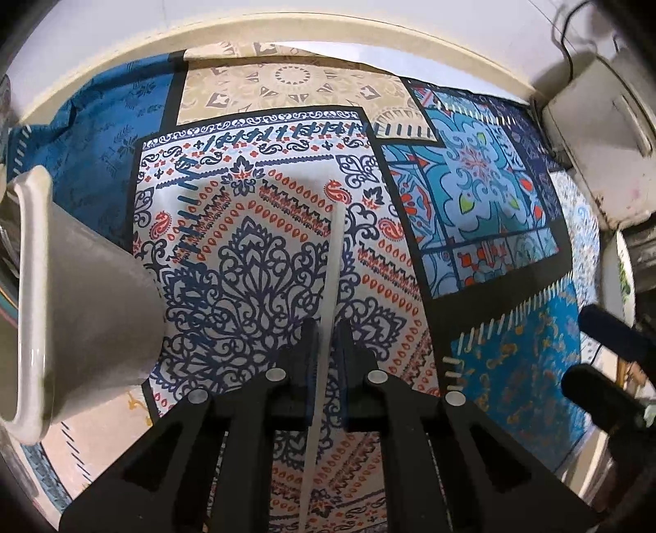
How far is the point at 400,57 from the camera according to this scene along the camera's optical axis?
0.628 feet

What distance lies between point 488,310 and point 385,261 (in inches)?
3.49

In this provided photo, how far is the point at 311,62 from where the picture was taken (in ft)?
0.59

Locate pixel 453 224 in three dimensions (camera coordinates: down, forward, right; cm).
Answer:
(-2.8, 16.3, 8.9)

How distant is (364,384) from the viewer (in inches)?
3.06

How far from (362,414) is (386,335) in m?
0.07

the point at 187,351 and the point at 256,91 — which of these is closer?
the point at 187,351

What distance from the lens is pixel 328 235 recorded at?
0.14 meters

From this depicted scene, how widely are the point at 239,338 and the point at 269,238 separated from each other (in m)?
0.06

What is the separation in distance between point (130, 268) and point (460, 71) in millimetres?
380

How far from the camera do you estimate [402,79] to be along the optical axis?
0.652 feet

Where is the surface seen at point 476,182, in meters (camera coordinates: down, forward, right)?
(-0.069, 0.179, 0.125)

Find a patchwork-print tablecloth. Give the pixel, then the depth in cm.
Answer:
[263,230], 13.6 cm

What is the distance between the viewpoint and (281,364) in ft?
0.28

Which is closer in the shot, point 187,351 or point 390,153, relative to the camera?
point 187,351

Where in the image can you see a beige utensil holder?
[62, 295]

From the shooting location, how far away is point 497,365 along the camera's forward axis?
145mm

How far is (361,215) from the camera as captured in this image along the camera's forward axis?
150mm

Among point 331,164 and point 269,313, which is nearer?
point 269,313

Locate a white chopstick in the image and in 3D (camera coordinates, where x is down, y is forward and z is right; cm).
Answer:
(334, 263), at (-0.1, 13.7, 0.3)
